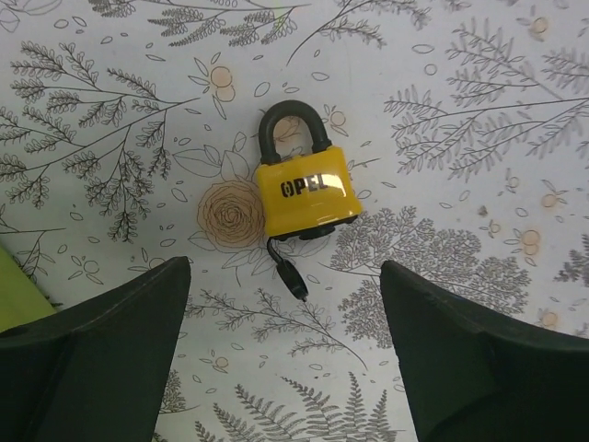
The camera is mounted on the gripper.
How far is the yellow padlock in front of your fingers, counting only the direction they point, in cm? Answer in JSON.
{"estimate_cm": 3.8}
Left of the end effector or right of it, where's the yellow padlock? Answer in JSON.
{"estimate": "right"}
